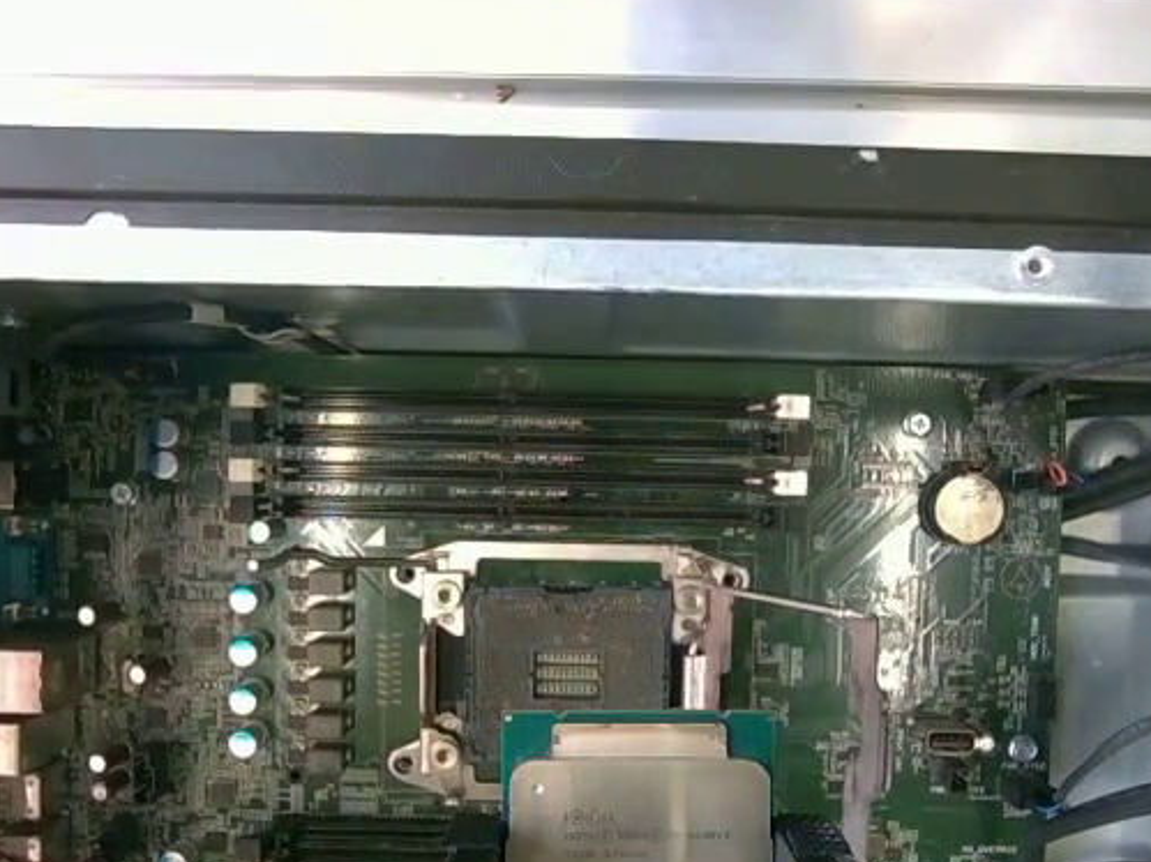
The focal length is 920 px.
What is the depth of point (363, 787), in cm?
26.9
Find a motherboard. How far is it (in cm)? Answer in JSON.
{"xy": [296, 575], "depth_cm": 26.6}
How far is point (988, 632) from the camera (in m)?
0.268
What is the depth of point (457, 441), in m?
0.263
